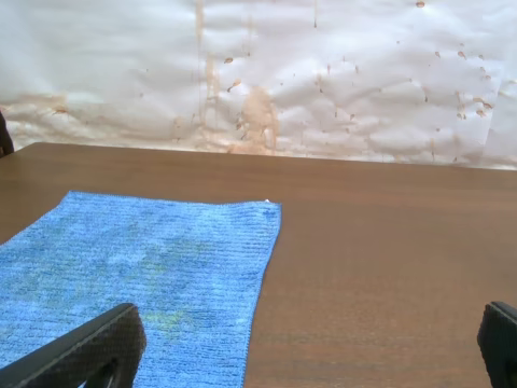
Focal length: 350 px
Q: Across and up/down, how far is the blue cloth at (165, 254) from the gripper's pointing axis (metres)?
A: 0.166 metres left, 0.153 metres down
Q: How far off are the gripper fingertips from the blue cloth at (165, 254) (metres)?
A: approximately 0.322 metres
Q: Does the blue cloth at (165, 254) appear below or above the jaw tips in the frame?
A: above
